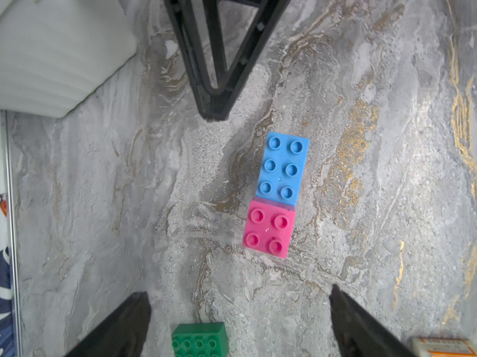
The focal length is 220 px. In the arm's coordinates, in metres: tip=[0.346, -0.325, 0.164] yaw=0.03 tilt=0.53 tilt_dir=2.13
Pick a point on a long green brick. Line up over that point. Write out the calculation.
Long green brick: at (198, 340)
Where the gripper would land: (279, 229)
Error right in the image ≈ -0.091 m
Error up in the image ≈ -0.121 m
Image right, in the arm's axes = (cos(yaw), sin(yaw)) = (cos(0.03), sin(0.03)) = (1.000, 0.030)
Image up, in the arm's axes = (-sin(yaw), cos(yaw)) = (-0.030, 1.000)
Move = error right × image right + error up × image up = -0.091 × (1.000, 0.030) + (-0.121) × (-0.030, 1.000) = (-0.087, -0.124) m
New position = tip + move = (0.346, -0.325) + (-0.087, -0.124) = (0.259, -0.449) m
Length of the move = √((-0.087)² + (-0.124)²) = 0.151 m
Lined up already (within 0.02 m)? 0.151 ≥ 0.02, so no
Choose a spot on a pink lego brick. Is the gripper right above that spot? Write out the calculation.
Pink lego brick: at (269, 224)
Where the gripper would land: (279, 229)
Error right in the image ≈ 0.005 m, ignoring height (the point only appears left of the landing spot because of the viewpoint)
Error up in the image ≈ 0.024 m
Image right, in the arm's axes = (cos(yaw), sin(yaw)) = (cos(0.03), sin(0.03)) = (1.000, 0.030)
Image up, in the arm's axes = (-sin(yaw), cos(yaw)) = (-0.030, 1.000)
Move = error right × image right + error up × image up = 0.005 × (1.000, 0.030) + 0.024 × (-0.030, 1.000) = (0.004, 0.024) m
New position = tip + move = (0.346, -0.325) + (0.004, 0.024) = (0.350, -0.301) m
Length of the move = √(0.004² + 0.024²) = 0.024 m
Lined up (within 0.02 m)? 0.024 ≥ 0.02, so no
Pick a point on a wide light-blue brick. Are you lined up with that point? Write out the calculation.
Wide light-blue brick: at (286, 148)
Where the gripper would land: (279, 229)
Error right in the image ≈ 0.015 m
Error up in the image ≈ 0.073 m
Image right, in the arm's axes = (cos(yaw), sin(yaw)) = (cos(0.03), sin(0.03)) = (1.000, 0.030)
Image up, in the arm's axes = (-sin(yaw), cos(yaw)) = (-0.030, 1.000)
Move = error right × image right + error up × image up = 0.015 × (1.000, 0.030) + 0.073 × (-0.030, 1.000) = (0.013, 0.073) m
New position = tip + move = (0.346, -0.325) + (0.013, 0.073) = (0.359, -0.252) m
Length of the move = √(0.013² + 0.073²) = 0.074 m
Lined up (within 0.02 m)? 0.074 ≥ 0.02, so no
